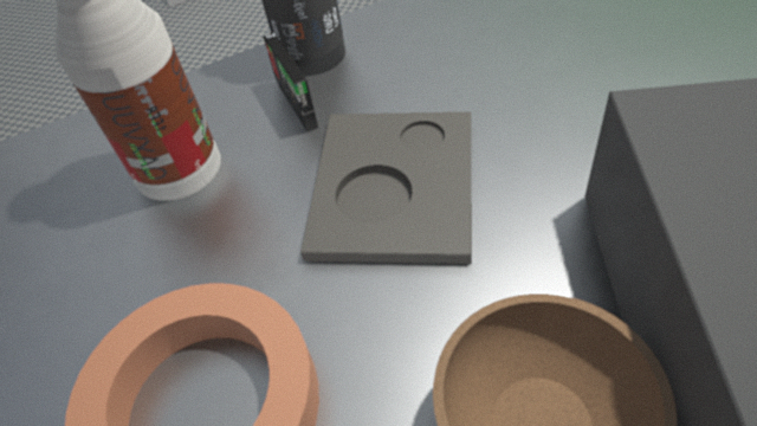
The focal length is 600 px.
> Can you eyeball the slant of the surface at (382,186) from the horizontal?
Around 0°
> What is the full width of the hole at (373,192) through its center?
Around 4.7cm
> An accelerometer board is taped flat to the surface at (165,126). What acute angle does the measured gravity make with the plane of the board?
Around 0°
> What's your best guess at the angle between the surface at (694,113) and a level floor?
Around 0°
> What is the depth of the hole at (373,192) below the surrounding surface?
Around 0.7cm
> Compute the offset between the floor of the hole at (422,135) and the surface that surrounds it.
Around 0.4cm
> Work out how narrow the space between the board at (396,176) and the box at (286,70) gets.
Around 0.9cm
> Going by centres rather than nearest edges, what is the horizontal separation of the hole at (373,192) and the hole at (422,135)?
Around 5.6cm
